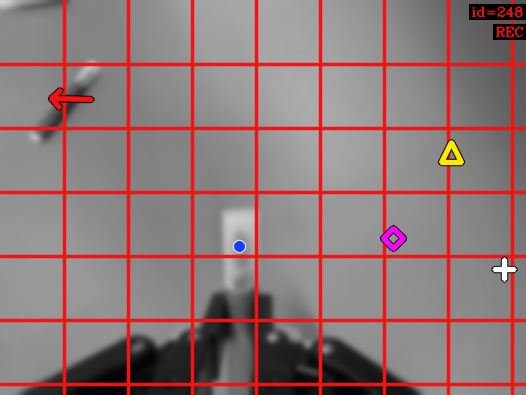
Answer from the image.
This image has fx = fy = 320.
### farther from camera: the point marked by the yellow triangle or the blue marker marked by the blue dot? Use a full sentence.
Out of the point marked by the yellow triangle and the blue marker marked by the blue dot, the one further from the camera is the point marked by the yellow triangle.

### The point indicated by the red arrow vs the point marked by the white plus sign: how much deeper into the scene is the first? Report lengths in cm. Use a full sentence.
The offset in depth of the point indicated by the red arrow relative to the point marked by the white plus sign is 18.1 centimetres.

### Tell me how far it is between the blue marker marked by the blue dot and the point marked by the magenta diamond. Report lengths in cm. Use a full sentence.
The blue marker marked by the blue dot and the point marked by the magenta diamond sit about 20.1 centimetres from each other.

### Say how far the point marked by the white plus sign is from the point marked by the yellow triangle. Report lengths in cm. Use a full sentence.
From the point marked by the white plus sign to the point marked by the yellow triangle it is 11.1 centimetres.

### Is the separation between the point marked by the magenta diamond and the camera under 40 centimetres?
Yep.

